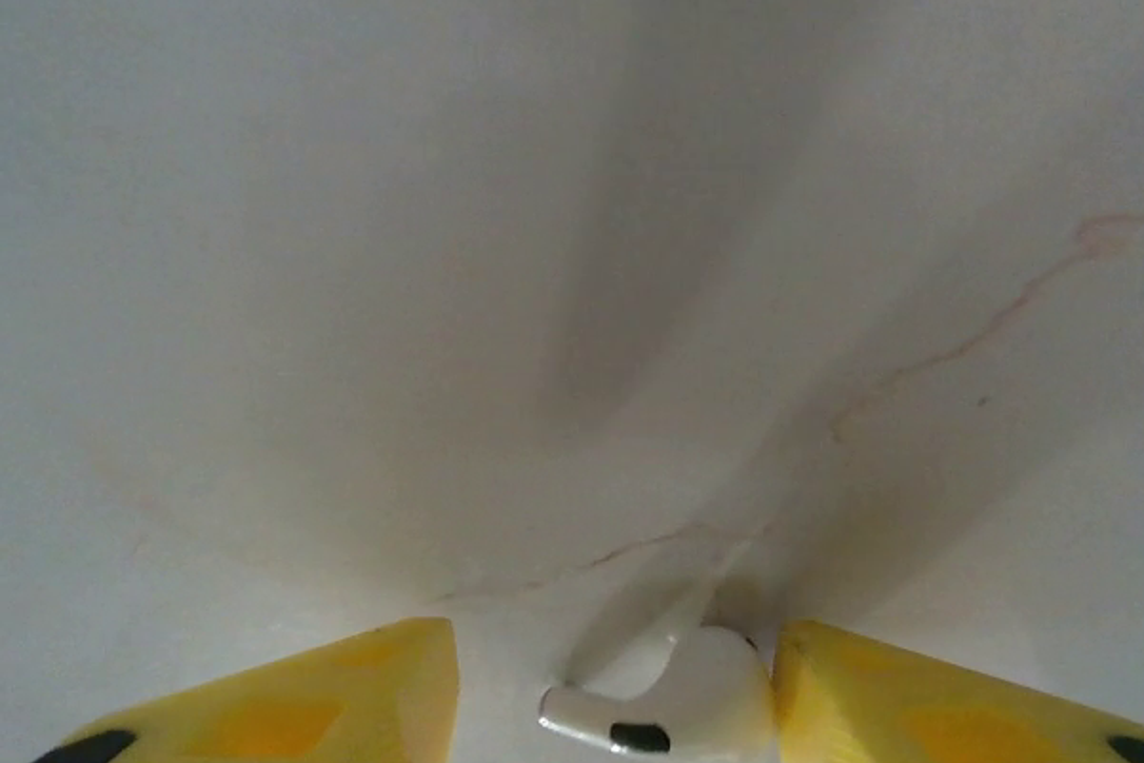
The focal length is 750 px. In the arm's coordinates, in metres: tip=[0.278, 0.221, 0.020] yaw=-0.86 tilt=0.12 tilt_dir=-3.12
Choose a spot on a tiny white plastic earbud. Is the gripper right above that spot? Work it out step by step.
Tiny white plastic earbud: pixel (705, 716)
Where the gripper would land: (616, 655)
Gap right in the image ≈ 0.011 m
Gap up in the image ≈ 0.001 m
Image right, in the arm's axes = (cos(yaw), sin(yaw)) = (cos(-0.86), sin(-0.86)) = (0.652, -0.758)
Image up, in the arm's axes = (-sin(yaw), cos(yaw)) = (0.758, 0.652)
Move = gap right × image right + gap up × image up = 0.011 × (0.652, -0.758) + 0.001 × (0.758, 0.652) = (0.008, -0.008) m
Target = tip + move = (0.278, 0.221) + (0.008, -0.008) = (0.286, 0.213) m
Distance to move = √(0.008² + (-0.008)²) = 0.011 m
Lined up (within 0.02 m)? 0.011 < 0.02, so yes
